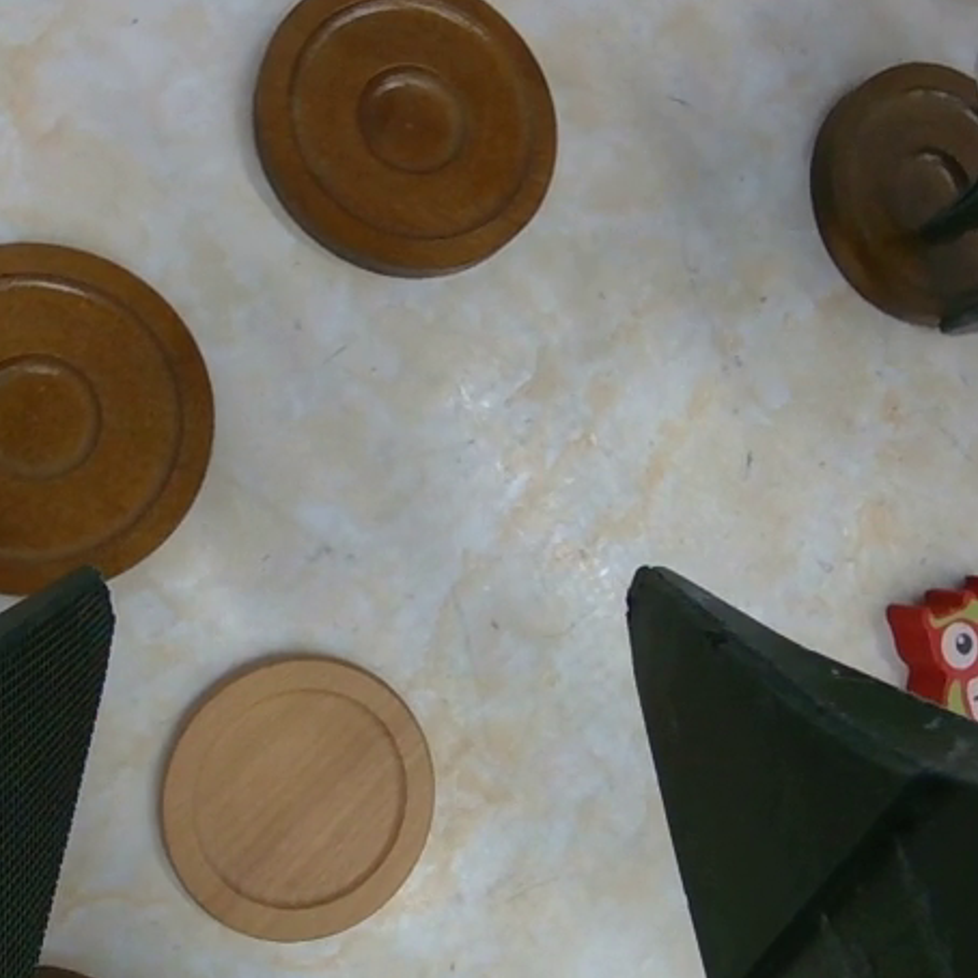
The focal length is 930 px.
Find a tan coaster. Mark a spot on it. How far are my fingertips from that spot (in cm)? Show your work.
Where the fingertips would meet: pixel (368, 593), depth ~ 14.9 cm
Tan coaster: pixel (408, 115), depth ~ 33.0 cm
Forward = object depth - fingertip depth = 33.0 - 14.9 = 18.1 cm
Right of the fingertips ~ 1.4 cm
Down from the fingertips ~ -14.6 cm
Total distance = sqrt(forward**2 + right**2 + down**2) = sqrt(18.1**2 + 1.4**2 + (-14.6)**2) = 23.3 cm
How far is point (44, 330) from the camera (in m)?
0.289
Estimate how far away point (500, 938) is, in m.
0.318
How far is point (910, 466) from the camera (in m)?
0.377
